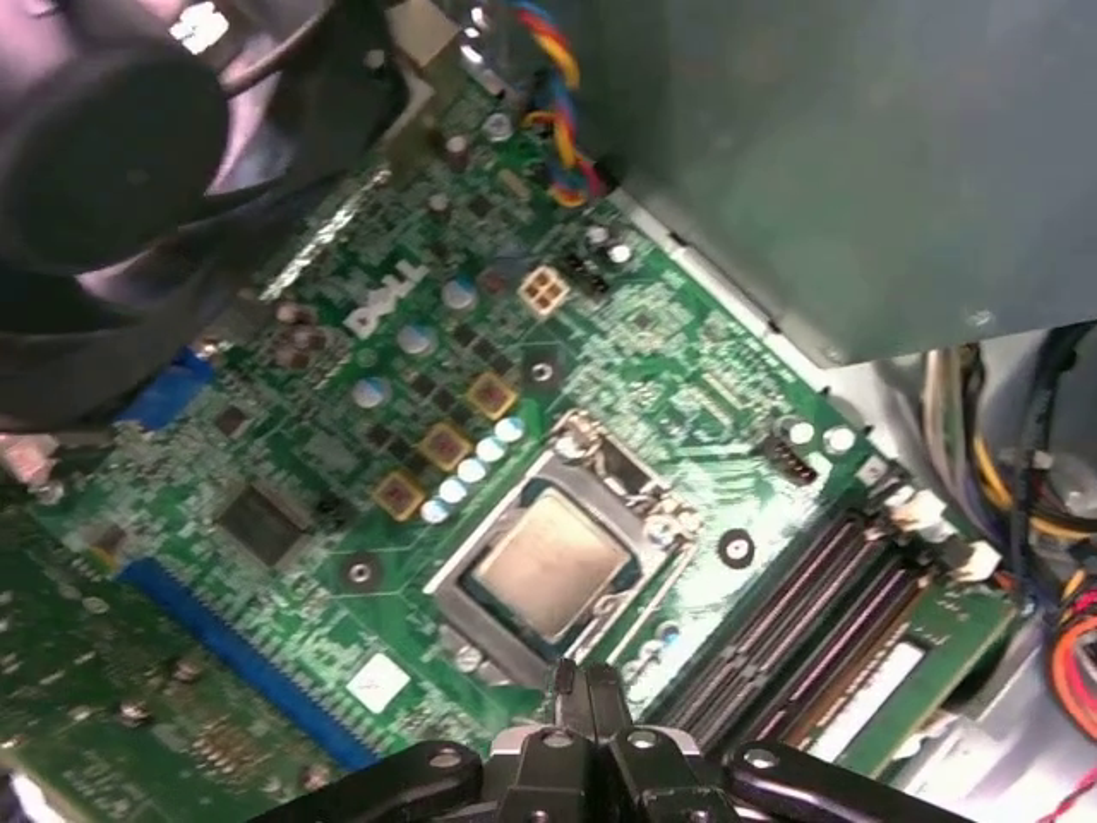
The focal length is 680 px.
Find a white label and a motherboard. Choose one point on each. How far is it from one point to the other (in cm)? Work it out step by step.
White label: at (379, 681), depth ≈ 19.0 cm
Motherboard: at (485, 446), depth ≈ 18.5 cm
Offset in the image plane ≈ 7.3 cm
Depth offset = 19.0 − 18.5 = 0.5 cm
Straight-line distance = √(offset in the image plane² + depth offset²) = √(7.3² + 0.5²) = 7.3 cm
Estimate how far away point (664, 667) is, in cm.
19.4
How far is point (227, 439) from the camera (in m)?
0.189
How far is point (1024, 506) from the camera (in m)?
0.186
